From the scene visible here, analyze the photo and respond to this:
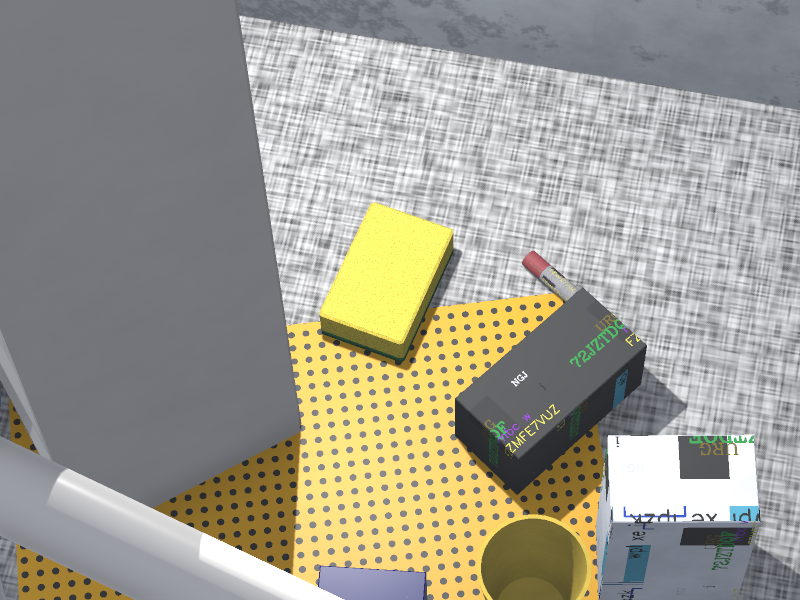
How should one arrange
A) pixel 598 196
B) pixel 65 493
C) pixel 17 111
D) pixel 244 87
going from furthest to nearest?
pixel 598 196 → pixel 244 87 → pixel 17 111 → pixel 65 493

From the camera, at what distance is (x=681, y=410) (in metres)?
1.762

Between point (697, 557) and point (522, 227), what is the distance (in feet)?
1.144

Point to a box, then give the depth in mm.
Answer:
(549, 390), 1695 mm

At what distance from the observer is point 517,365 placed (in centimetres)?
170.5

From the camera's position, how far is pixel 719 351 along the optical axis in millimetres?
1783

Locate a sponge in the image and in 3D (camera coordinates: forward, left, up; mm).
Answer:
(387, 282), at (1777, 9, 13)

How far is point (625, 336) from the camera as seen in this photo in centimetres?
171.3

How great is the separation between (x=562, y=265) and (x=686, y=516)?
330 mm

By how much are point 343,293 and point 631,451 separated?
306 millimetres

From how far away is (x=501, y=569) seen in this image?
1.671 meters

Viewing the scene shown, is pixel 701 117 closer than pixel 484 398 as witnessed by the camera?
No

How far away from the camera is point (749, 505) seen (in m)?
1.546

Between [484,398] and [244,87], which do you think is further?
[484,398]

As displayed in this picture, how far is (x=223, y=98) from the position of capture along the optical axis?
132.5 cm

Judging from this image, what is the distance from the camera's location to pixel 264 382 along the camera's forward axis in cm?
165.8

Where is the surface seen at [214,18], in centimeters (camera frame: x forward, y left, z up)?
(125.6, 10.0, 15.1)

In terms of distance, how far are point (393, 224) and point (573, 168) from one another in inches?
6.36

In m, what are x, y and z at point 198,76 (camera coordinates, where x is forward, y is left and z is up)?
(1.294, 0.111, 0.124)
